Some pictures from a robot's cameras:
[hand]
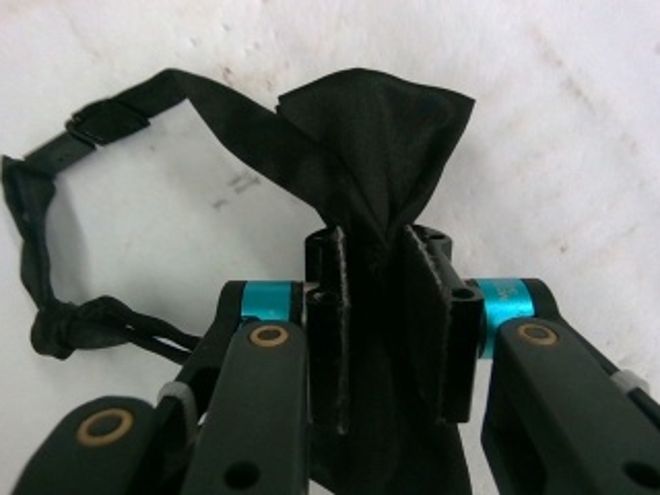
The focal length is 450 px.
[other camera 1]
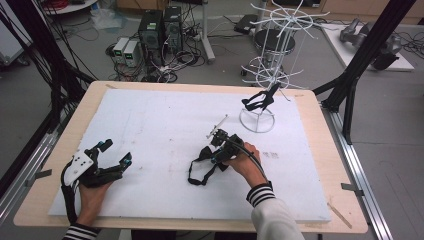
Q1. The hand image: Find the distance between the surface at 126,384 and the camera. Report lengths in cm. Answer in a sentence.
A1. From where the picture was taken, the surface at 126,384 is about 12.8cm away.

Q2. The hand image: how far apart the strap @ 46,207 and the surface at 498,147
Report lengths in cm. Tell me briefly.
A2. The strap @ 46,207 and the surface at 498,147 are 13.6cm apart.

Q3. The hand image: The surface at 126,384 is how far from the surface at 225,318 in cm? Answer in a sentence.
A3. Measured in 3D, the distance from the surface at 225,318 to the surface at 126,384 is 6.8cm.

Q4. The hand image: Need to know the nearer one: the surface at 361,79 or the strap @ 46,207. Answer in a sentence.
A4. Of the surface at 361,79 and the strap @ 46,207, the shallower in depth is the surface at 361,79.

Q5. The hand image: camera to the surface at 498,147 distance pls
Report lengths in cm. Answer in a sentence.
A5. Looking through the camera, the surface at 498,147 is about 13.1cm away.

